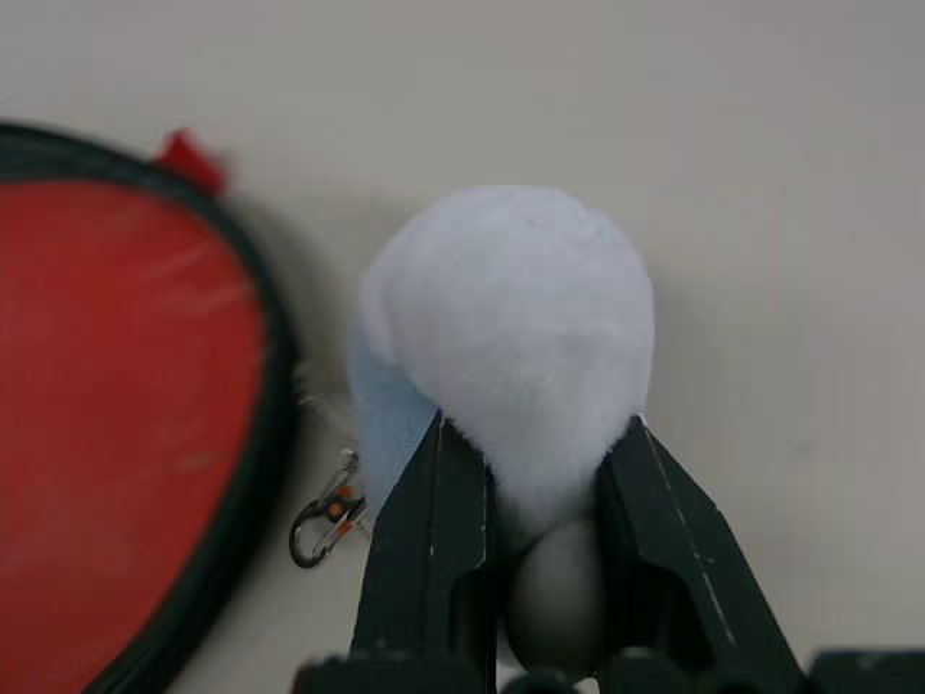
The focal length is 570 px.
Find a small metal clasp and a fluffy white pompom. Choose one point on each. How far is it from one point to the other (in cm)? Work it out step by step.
Small metal clasp: at (321, 524), depth ~ 15.8 cm
Fluffy white pompom: at (513, 349), depth ~ 6.8 cm
Gap across the image ~ 6.6 cm
Depth gap = 15.8 - 6.8 = 9.0 cm
Distance = sqrt(gap across the image**2 + depth gap**2) = sqrt(6.6**2 + 9.0**2) = 11.2 cm
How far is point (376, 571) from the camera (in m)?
0.061
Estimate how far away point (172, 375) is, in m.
0.163
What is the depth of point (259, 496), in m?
0.155
